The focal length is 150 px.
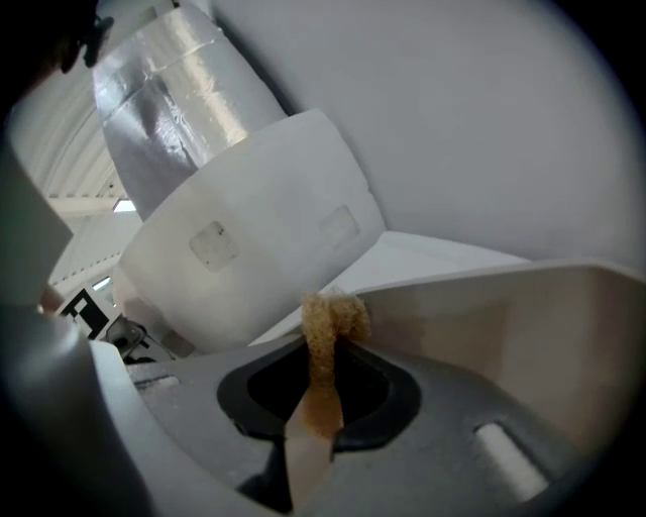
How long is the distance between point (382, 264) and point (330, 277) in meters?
0.102

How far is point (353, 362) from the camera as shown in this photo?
3.05 inches

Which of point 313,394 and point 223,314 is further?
point 223,314

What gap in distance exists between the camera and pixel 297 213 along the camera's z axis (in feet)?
0.695

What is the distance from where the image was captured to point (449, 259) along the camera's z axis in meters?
0.123

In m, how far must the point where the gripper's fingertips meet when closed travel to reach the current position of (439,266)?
0.125

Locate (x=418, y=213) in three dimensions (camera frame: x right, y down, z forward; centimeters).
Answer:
(12.9, -6.3, 18.8)

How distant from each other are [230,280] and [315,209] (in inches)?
6.43

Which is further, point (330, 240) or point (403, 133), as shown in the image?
point (330, 240)

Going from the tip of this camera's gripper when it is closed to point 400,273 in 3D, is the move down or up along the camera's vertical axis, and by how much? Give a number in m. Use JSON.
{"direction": "up", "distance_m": 0.038}

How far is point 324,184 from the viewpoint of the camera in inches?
8.38

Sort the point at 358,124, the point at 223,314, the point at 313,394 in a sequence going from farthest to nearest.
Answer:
the point at 223,314, the point at 358,124, the point at 313,394

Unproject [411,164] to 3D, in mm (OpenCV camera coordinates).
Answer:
(102, -112, 149)

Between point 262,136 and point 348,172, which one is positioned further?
point 348,172

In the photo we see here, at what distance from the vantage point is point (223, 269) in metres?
0.195

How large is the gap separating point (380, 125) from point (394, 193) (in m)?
0.095

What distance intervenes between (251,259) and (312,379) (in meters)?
0.171

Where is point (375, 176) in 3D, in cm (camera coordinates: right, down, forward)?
(7.8, -12.6, 21.0)

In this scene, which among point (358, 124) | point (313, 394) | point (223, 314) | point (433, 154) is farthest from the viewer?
point (223, 314)

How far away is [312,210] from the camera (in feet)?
0.713

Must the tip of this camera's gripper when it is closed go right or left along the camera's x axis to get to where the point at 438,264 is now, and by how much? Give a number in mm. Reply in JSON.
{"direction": "right", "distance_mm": 116}

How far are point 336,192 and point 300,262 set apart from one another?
121 millimetres

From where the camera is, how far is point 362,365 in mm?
70

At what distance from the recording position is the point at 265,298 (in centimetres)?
22.6

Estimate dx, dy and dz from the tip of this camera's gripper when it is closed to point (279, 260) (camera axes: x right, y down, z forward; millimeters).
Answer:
(-61, -51, 113)

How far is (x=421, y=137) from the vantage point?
0.117 meters

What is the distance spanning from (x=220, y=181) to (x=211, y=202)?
0.102 ft
